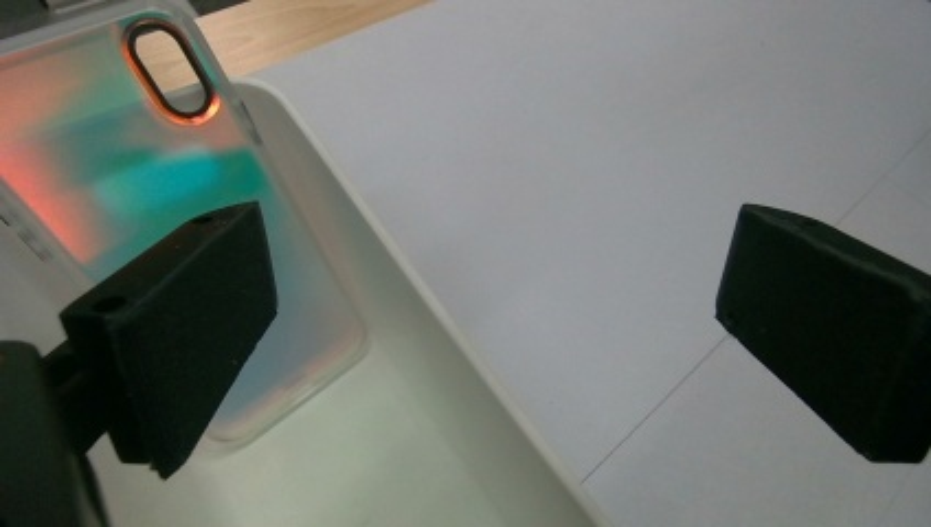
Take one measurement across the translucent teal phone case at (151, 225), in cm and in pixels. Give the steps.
True size ~ 7.2 cm
Endpoints: (70, 275), (261, 159)
Size in pixels = sqrt((261 - 70)**2 + (275 - 159)**2) = 223 px
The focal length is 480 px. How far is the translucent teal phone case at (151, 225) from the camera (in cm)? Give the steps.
Distance = focal length * true size / size in pixels = 480 * 7.2 / 223 = 15.5 cm
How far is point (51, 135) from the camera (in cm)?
14.2
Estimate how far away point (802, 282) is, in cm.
7.5
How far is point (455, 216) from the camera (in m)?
0.260
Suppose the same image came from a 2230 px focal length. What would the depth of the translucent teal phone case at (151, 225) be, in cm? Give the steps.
Distance = focal length * true size / size in pixels = 2230 * 7.2 / 223 = 72.0 cm
